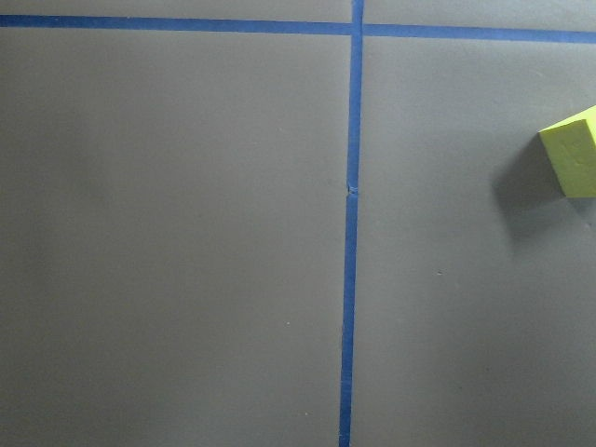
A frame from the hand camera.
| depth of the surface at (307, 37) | 35.8 centimetres |
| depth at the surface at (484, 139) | 36.6 centimetres |
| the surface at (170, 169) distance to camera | 36.0 centimetres |
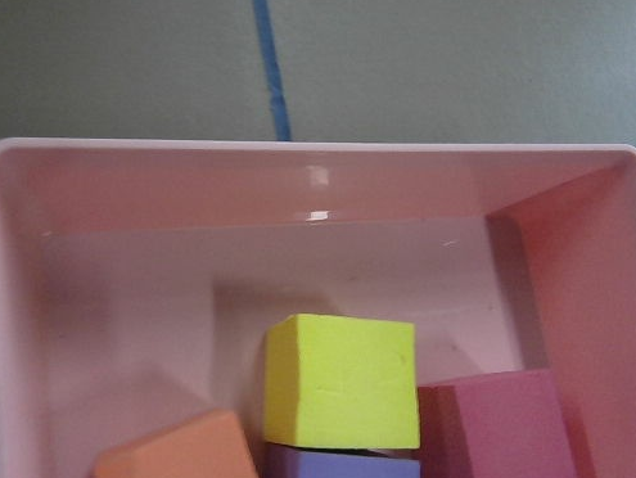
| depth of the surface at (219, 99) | 36.6 centimetres |
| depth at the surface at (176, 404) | 31.2 centimetres |
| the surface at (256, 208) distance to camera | 32.4 centimetres |
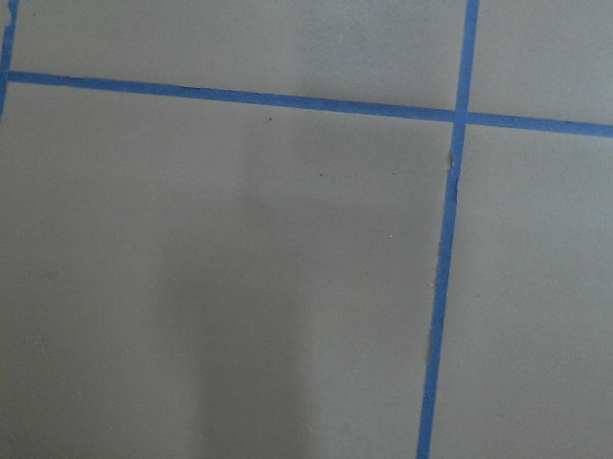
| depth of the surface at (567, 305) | 35.6 centimetres |
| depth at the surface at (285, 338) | 36.7 centimetres |
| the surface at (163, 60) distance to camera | 38.3 centimetres |
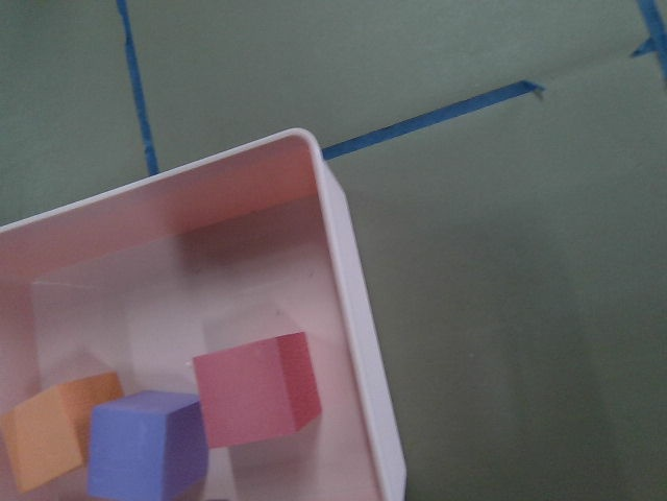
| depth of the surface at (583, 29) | 34.2 centimetres |
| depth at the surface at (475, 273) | 34.5 centimetres |
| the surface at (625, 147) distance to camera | 32.8 centimetres |
